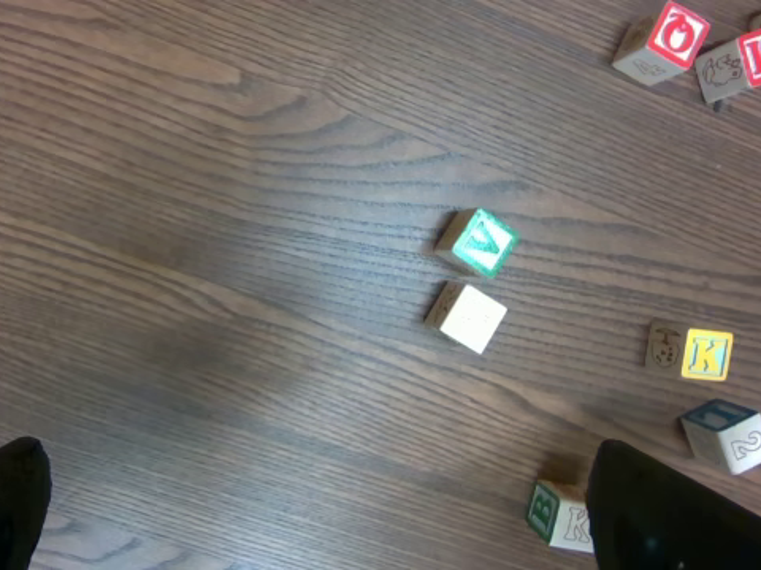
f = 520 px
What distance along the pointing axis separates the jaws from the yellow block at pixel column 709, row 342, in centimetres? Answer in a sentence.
Counting only the direction the gripper points, the yellow block at pixel column 709, row 342 is ahead of the jaw tips by 18.7 cm.

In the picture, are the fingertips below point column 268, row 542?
No.

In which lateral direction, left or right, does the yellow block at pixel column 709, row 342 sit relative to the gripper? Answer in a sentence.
With respect to the fingers, the yellow block at pixel column 709, row 342 is located on the right.

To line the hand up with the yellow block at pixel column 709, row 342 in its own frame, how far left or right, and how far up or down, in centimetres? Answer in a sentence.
The in-plane displacement from the gripper axis to the yellow block at pixel column 709, row 342 amounts to 23.7 cm to the right and 9.1 cm down.

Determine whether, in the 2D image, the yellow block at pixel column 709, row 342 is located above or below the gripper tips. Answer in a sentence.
The yellow block at pixel column 709, row 342 appears above the gripper tips in the 2D image.

